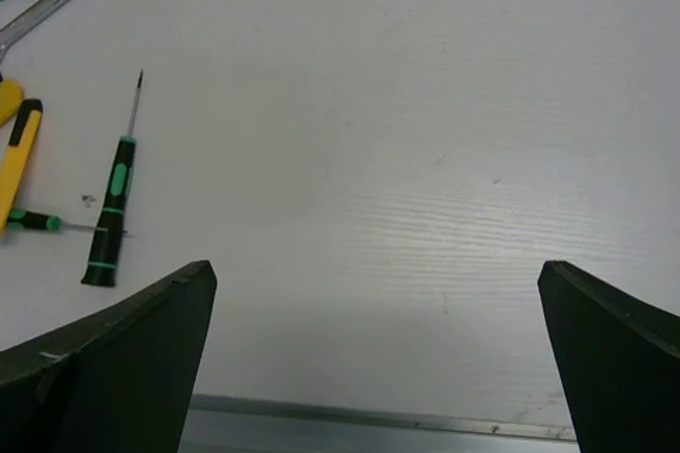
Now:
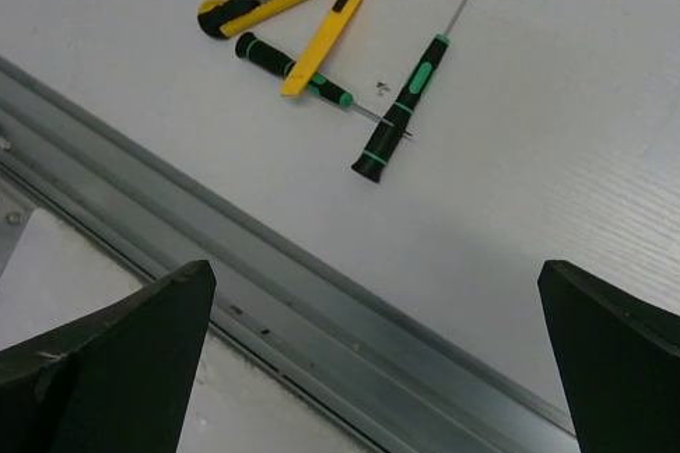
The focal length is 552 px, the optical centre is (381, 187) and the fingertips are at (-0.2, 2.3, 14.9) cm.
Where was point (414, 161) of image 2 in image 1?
[141, 253]
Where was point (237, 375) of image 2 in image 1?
out of view
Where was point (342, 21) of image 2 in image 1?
[23, 153]
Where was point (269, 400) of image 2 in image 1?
out of view
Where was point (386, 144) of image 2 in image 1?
[108, 249]
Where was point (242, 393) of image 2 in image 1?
out of view
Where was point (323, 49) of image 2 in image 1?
[13, 185]
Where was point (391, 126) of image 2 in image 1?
[106, 231]
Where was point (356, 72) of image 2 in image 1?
[55, 194]
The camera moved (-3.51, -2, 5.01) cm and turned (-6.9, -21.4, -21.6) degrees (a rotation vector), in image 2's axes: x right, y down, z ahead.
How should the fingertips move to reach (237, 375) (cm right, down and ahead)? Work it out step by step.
Match in image 1: out of view, so can't triangulate
Depth by eye ≈ 35.4 cm
Right of the camera ≈ -9.3 cm
Down from the camera ≈ 12.2 cm
Offset = (right, down, depth) − fingertips = (-9.3, 12.2, 35.4) − (-0.2, 2.3, 14.9) = (-9.1, 9.9, 20.5) cm
Between the fingers? no
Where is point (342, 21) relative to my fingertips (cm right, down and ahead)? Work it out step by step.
Match in image 1: (23, 153)
Lens distortion: small, but the parallax is too slight for a reliable depth
Depth by eye ≈ 35.3 cm
Right of the camera = (x − centre x) × depth ÷ focal length = (342 − 381) × 35.3 ÷ 552 = -2.5 cm
Down from the camera = (y − centre y) × depth ÷ focal length = (21 − 187) × 35.3 ÷ 552 = -10.6 cm
Offset = (right, down, depth) − fingertips = (-2.5, -10.6, 35.3) − (-0.2, 2.3, 14.9) = (-2.3, -12.9, 20.4) cm
Between the fingers? no
